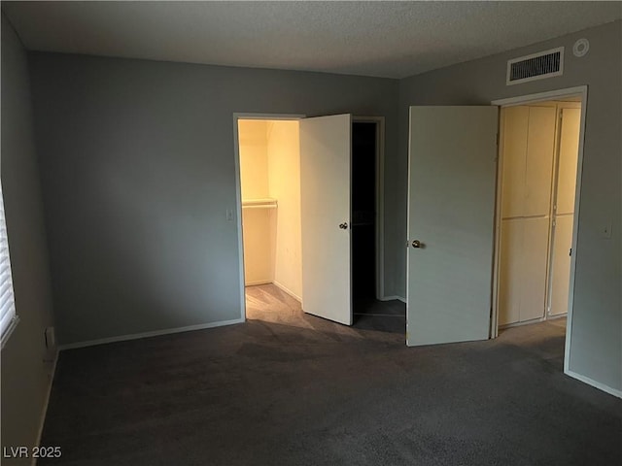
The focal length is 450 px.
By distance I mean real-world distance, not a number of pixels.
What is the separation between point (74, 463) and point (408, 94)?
13.7ft

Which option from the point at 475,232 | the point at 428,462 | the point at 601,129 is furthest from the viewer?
the point at 475,232

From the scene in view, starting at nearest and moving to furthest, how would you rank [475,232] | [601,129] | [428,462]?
[428,462] < [601,129] < [475,232]

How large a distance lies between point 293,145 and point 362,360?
2.47 metres

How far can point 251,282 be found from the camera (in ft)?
18.8

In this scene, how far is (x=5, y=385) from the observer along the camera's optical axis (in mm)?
1853

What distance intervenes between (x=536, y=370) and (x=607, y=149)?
5.36ft

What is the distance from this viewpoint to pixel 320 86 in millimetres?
4398

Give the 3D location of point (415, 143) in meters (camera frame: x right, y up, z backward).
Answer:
(0.84, 0.72, -3.61)

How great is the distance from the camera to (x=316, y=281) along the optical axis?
4512mm

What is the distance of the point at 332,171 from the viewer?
4.15 meters

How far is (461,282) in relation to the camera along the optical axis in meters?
3.79

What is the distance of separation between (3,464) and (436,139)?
3.34m

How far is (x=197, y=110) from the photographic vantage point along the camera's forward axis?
3.94 meters

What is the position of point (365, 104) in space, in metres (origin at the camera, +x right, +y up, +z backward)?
(0.57, 1.33, -4.63)

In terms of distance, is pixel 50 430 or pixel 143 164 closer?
pixel 50 430

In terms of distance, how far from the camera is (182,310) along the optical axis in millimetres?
4137

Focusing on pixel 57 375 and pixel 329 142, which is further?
pixel 329 142

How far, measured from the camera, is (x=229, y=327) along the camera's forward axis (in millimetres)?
4238

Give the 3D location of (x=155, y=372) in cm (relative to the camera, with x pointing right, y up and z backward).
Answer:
(-115, -104, -332)

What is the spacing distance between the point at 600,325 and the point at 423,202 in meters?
1.50

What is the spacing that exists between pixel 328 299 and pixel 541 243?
2.06 m

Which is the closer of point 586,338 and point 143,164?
point 586,338
